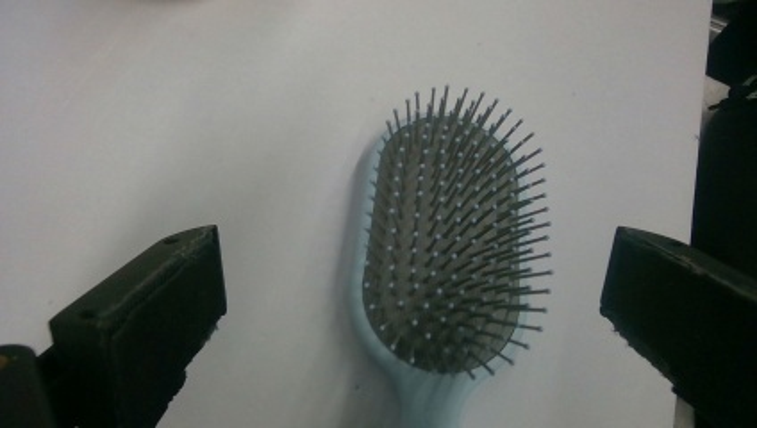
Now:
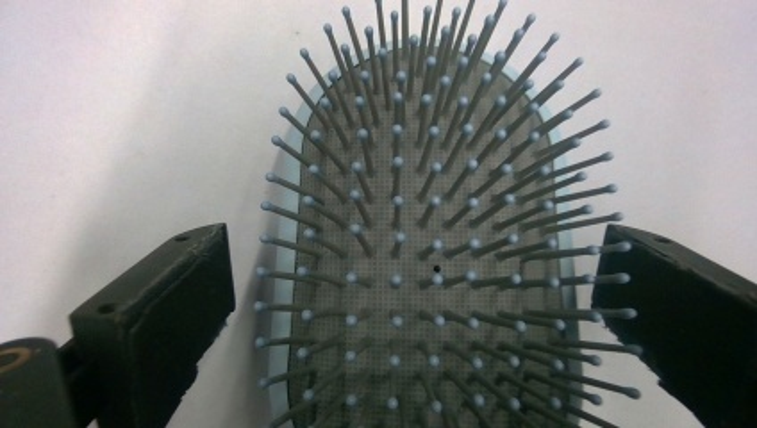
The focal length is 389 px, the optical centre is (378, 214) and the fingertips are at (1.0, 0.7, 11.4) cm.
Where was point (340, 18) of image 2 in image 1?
[413, 97]
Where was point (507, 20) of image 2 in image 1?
[498, 109]
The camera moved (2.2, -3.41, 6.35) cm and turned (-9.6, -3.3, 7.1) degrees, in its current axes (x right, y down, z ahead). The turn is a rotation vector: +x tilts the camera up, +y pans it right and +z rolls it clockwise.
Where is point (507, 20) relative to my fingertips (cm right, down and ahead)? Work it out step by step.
In image 1: (498, 109)
Lens distortion: small
Corrected for the turn = (498, 109) rotated by (9.6, 3.3, -7.1) degrees = (512, 15)
Parallax in x = 512 - 507 = 5 px, too small to triangulate
Estimated depth ≈ 12.5 cm
Right of the camera = (x - centre x) × depth / focal length = (507 - 378) × 12.5 / 389 = 4.1 cm
Down from the camera = (y - centre y) × depth / focal length = (20 - 214) × 12.5 / 389 = -6.2 cm
From the fingertips = (right, down, depth) - fingertips = (4.1, -6.2, 12.5) - (1.0, 0.7, 11.4) = (3.1, -6.9, 1.1) cm
Between the fingers? no
